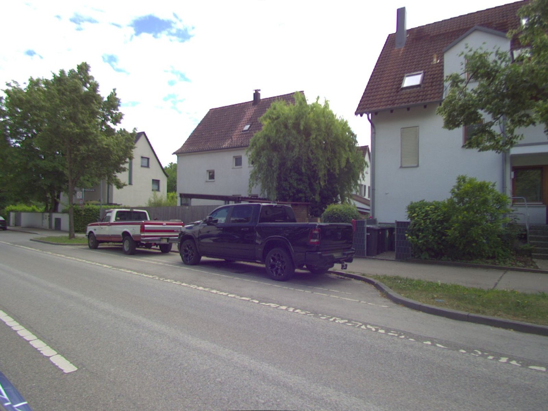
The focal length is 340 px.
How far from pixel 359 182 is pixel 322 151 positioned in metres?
2.77

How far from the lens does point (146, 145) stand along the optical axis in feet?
135

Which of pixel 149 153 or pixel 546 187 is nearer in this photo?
pixel 546 187

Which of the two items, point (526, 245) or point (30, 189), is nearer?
point (526, 245)

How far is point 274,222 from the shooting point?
944 cm

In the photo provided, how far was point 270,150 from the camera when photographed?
694 inches

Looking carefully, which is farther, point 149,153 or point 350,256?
point 149,153

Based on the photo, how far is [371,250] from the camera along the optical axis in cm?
1195

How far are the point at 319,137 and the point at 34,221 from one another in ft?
110

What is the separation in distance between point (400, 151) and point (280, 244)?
8.36 m

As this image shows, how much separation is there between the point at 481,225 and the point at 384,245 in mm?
3748

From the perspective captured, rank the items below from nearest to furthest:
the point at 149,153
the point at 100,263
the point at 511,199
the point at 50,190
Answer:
the point at 511,199 → the point at 100,263 → the point at 50,190 → the point at 149,153

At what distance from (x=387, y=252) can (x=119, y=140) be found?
1546 centimetres

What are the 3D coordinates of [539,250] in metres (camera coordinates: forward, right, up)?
(10.83, 8.20, -1.34)

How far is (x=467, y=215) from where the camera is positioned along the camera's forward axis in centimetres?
994

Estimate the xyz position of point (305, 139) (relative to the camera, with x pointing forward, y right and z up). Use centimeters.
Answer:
(1812, 165, 338)

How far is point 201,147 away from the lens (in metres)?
26.1

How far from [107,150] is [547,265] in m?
20.1

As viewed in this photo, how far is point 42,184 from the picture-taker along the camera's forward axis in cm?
3550

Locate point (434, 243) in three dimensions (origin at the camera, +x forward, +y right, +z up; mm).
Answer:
(10453, 4838, -1105)

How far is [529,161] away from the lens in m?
12.8

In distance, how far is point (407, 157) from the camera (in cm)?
1445

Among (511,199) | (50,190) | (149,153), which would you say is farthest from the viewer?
(149,153)
